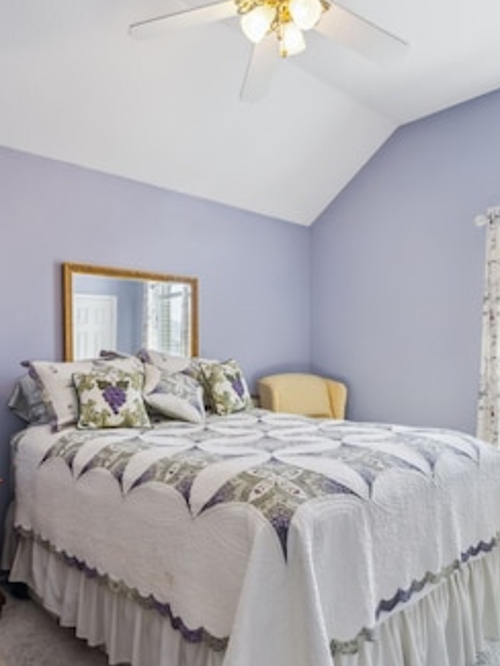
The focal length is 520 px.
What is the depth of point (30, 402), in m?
2.85
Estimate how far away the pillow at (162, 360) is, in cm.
321.3
